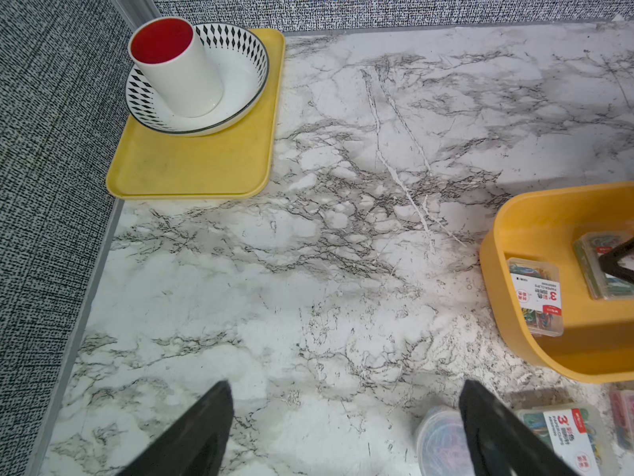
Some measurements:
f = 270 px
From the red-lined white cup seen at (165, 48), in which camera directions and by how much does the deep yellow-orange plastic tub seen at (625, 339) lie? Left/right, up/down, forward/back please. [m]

Right: 0.515 meters, then down: 0.323 meters, then back: 0.063 meters.

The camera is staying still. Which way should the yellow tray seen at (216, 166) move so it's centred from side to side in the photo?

Right.

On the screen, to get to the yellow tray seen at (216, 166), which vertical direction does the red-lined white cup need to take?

Down.

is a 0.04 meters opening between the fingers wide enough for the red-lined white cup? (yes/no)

No.

